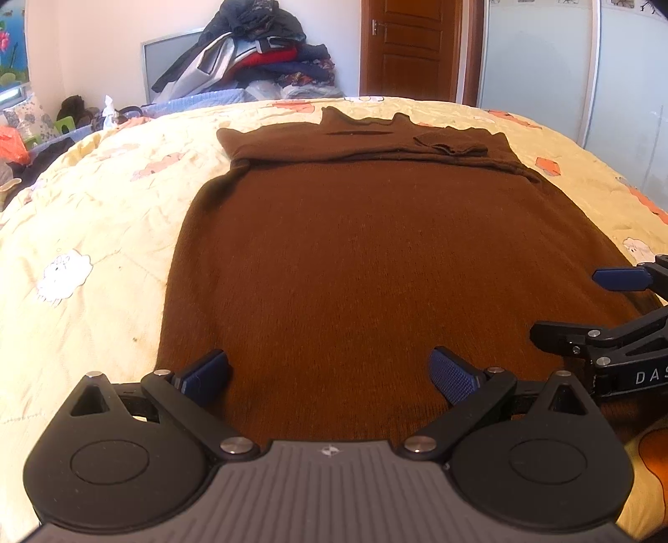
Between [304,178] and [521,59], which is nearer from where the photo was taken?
[304,178]

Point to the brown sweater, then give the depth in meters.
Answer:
(376,272), 0.190 meters

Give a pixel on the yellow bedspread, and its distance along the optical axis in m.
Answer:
(96,234), 0.233 m

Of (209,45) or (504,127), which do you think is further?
(209,45)

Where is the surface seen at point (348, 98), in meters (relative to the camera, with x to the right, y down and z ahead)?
(0.048, -0.455, 0.698)

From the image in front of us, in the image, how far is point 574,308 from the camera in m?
0.16

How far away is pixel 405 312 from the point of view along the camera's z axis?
166 mm

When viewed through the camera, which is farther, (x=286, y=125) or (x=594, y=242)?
(x=286, y=125)

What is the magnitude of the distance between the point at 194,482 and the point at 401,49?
2.80 m

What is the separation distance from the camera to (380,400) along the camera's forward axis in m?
0.13

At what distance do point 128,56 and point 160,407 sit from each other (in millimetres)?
2945

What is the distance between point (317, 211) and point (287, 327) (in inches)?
4.63

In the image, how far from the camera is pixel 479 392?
0.08m

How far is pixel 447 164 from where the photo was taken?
33.9cm

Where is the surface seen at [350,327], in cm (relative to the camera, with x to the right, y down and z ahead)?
(1.1, 2.5, 15.9)

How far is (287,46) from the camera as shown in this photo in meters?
1.58

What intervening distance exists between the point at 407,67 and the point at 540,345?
2.71 meters

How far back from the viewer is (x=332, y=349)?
0.485 ft

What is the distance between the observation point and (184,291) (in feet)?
0.56
